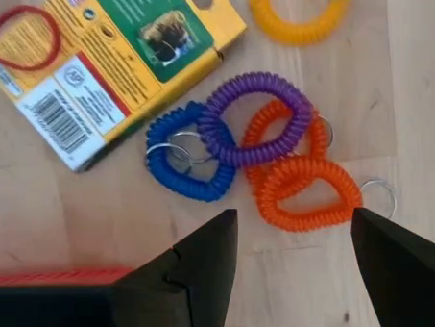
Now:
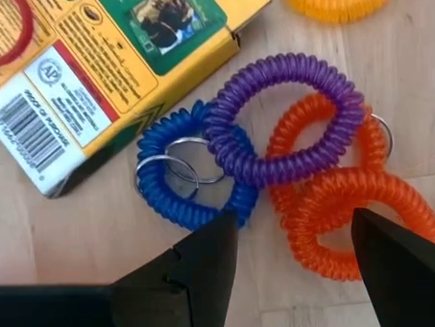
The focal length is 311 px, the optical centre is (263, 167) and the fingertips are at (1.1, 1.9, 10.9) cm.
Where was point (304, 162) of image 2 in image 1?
[269, 151]
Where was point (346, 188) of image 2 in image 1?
[297, 170]
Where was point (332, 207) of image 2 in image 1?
[288, 182]
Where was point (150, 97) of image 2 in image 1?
[155, 99]
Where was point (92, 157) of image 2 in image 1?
[110, 142]
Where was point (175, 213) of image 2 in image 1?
[175, 185]
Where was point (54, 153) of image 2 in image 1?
[80, 139]
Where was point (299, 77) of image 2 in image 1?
[266, 89]
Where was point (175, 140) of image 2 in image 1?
[175, 133]
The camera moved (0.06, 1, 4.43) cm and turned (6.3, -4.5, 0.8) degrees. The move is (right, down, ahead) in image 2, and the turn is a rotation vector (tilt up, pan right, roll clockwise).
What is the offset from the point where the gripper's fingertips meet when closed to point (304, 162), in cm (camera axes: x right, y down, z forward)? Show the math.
In image 1: (269, 151)
Lens distortion: small
Without the rotation = (269, 151) rotated by (-6.3, 4.5, -0.8) degrees = (294, 185)
Shift in y = 185 - 162 = 23 px
Pixels from centre = 185 - 167 = 18 px
Depth = (focal length * move down - pixels from centre * move ahead) / shift = (311 * 1 - 18 * 4.43) / 23 = (311 - 79.74) / 23 = 231.26 / 23 = 10.1 cm
Right of the camera = (x - centre x) * depth / focal length = (304 - 263) * 10.1 / 311 = 1.3 cm
Down from the camera = (y - centre y) * depth / focal length = (162 - 167) * 10.1 / 311 = -0.2 cm
From the fingertips = (right, down, depth) - fingertips = (1.3, -0.2, 10.1) - (1.1, 1.9, 10.9) = (0.2, -2.1, -0.8) cm
Would the fingertips close on that exact spot? no
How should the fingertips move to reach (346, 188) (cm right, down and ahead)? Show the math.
In image 1: (297, 170)
Lens distortion: small
Without the rotation = (297, 170) rotated by (-6.3, 4.5, -0.8) degrees = (323, 204)
Shift in x = 323 - 346 = -23 px
Pixels from centre = 323 - 263 = 60 px
Depth = (focal length * move right - pixels from centre * move ahead) / shift = (311 * 0.06 - 60 * 4.43) / (-23) = (18.66 - 265.8) / (-23) = -247.14 / (-23) = 10.7 cm
Right of the camera = (x - centre x) * depth / focal length = (346 - 263) * 10.7 / 311 = 2.9 cm
Down from the camera = (y - centre y) * depth / focal length = (188 - 167) * 10.7 / 311 = 0.7 cm
From the fingertips = (right, down, depth) - fingertips = (2.9, 0.7, 10.7) - (1.1, 1.9, 10.9) = (1.8, -1.2, -0.2) cm
Would the fingertips close on that exact spot? maybe
